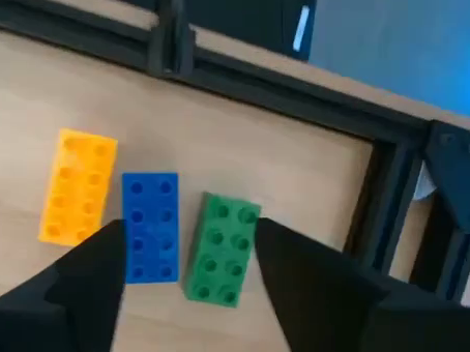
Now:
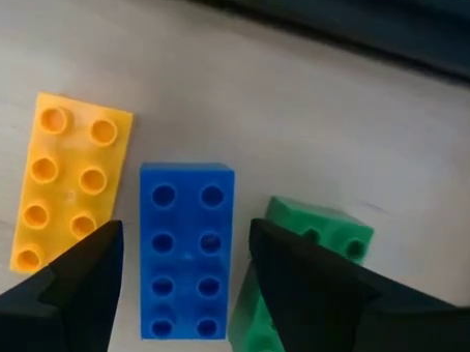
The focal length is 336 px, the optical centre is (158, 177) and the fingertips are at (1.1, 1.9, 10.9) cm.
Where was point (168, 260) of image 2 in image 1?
[140, 227]
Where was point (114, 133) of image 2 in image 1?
[107, 151]
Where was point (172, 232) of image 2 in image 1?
[142, 209]
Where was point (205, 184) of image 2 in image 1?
[161, 180]
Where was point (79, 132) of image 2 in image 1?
[86, 151]
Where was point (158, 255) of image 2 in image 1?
[135, 224]
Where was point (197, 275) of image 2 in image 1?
[158, 237]
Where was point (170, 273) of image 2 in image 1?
[141, 236]
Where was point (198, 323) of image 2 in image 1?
[160, 268]
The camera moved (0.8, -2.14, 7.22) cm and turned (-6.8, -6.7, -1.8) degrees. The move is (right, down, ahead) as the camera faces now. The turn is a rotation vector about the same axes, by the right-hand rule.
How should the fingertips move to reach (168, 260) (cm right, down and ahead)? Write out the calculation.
Match in image 1: (140, 227)
Lens distortion: small
With the camera's turn undone = (140, 227) rotated by (6.8, 6.7, 1.8) degrees = (178, 187)
Shift in y = 187 - 260 = -73 px
Pixels from centre = 187 - 177 = 10 px
Depth = (focal length * move down - pixels from centre * move ahead) / shift = (336 * (-2.14) - 10 * 7.22) / (-73) = (-719.04 - 72.2) / (-73) = -791.24 / (-73) = 10.8 cm
Right of the camera = (x - centre x) * depth / focal length = (168 - 158) * 10.8 / 336 = 0.3 cm
Down from the camera = (y - centre y) * depth / focal length = (260 - 177) * 10.8 / 336 = 2.7 cm
Offset = (right, down, depth) - fingertips = (0.3, 2.7, 10.8) - (1.1, 1.9, 10.9) = (-0.8, 0.8, -0.1) cm
Between the fingers? yes
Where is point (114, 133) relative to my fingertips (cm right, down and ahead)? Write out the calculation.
Match in image 1: (107, 151)
Lens distortion: small
With the camera's turn undone = (107, 151) rotated by (6.8, 6.7, 1.8) degrees = (148, 110)
Shift in x = 148 - 114 = 34 px
Pixels from centre = 148 - 158 = -10 px
Depth = (focal length * move right - pixels from centre * move ahead) / shift = (336 * 0.8 - (-10) * 7.22) / 34 = (268.8 - (-72.2)) / 34 = 341 / 34 = 10.0 cm
Right of the camera = (x - centre x) * depth / focal length = (114 - 158) * 10.0 / 336 = -1.3 cm
Down from the camera = (y - centre y) * depth / focal length = (133 - 177) * 10.0 / 336 = -1.3 cm
Offset = (right, down, depth) - fingertips = (-1.3, -1.3, 10.0) - (1.1, 1.9, 10.9) = (-2.4, -3.2, -0.9) cm
Between the fingers? no
